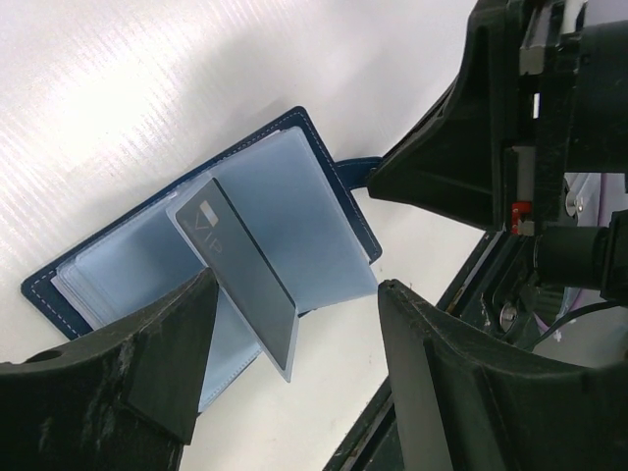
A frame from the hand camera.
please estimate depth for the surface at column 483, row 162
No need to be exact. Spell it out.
seven inches
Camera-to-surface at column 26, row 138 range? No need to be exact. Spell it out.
six inches
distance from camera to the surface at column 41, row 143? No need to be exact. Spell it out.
six inches
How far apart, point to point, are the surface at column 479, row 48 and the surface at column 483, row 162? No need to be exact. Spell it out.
two inches
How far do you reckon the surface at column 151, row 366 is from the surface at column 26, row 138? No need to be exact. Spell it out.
five inches
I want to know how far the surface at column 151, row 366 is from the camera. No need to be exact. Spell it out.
three inches
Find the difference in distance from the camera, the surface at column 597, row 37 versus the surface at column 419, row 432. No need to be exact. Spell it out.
two inches
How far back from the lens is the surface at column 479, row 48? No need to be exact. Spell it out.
five inches
